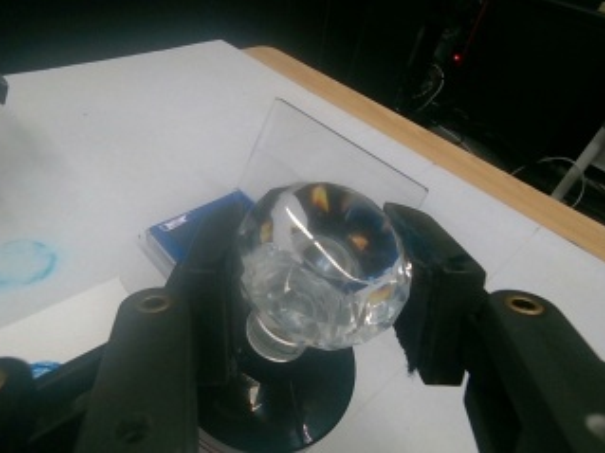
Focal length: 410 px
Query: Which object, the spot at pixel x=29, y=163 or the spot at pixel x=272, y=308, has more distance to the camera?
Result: The spot at pixel x=29, y=163 is the more distant one.
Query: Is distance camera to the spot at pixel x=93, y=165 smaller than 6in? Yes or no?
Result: No
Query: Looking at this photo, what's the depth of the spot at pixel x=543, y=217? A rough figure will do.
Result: That's 18in.
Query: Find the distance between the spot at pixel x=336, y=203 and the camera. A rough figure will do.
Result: The depth is 3in.
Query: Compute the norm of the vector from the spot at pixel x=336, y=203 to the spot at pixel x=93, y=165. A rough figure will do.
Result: It's about 13in.
